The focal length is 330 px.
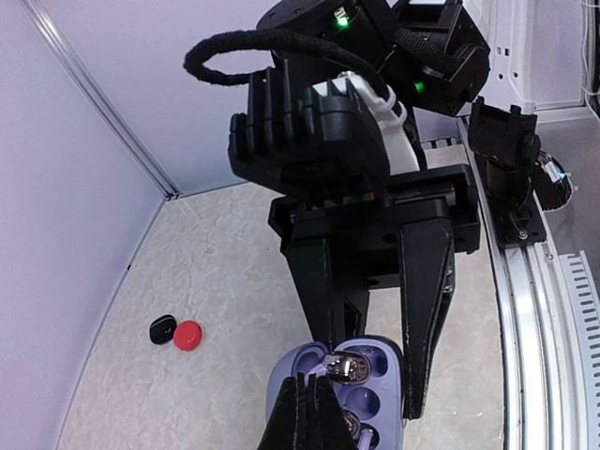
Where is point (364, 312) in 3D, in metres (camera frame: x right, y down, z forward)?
(0.033, 0.046, 0.168)

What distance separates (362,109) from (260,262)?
0.462 metres

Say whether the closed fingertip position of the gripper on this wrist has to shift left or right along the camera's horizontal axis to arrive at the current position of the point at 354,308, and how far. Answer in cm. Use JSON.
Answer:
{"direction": "right", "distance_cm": 2.5}

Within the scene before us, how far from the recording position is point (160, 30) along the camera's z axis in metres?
0.533

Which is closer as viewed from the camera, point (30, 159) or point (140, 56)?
point (30, 159)

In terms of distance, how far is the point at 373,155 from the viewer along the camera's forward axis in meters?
0.091

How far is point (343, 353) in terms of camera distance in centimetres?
11.2

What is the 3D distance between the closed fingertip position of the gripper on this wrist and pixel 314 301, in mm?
47

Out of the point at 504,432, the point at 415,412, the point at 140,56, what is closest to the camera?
the point at 415,412

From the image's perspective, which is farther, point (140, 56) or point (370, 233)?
point (140, 56)

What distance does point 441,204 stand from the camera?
126 mm

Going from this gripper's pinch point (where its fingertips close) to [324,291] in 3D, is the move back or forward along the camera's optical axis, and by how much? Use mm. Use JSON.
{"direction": "forward", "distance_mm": 42}

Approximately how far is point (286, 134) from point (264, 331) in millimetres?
407

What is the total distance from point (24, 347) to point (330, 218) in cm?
65.9

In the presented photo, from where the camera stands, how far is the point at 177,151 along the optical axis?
0.777 metres

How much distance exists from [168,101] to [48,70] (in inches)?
12.15

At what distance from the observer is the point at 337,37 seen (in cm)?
14.8

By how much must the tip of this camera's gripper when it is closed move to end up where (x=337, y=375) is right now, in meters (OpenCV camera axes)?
(0.012, 0.002, 0.013)

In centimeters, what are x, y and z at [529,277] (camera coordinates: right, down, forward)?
(27.6, 6.2, 33.2)

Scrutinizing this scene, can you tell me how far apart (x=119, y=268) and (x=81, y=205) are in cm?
17.4

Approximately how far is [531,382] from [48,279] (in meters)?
0.791

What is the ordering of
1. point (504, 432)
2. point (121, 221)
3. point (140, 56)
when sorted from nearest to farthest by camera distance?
point (504, 432) < point (140, 56) < point (121, 221)

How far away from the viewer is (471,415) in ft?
0.874

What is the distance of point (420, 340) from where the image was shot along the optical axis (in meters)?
0.115

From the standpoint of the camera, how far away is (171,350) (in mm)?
478

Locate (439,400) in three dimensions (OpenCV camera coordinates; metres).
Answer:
(0.144, 0.183, 0.292)

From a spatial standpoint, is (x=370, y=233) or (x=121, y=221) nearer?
(x=370, y=233)
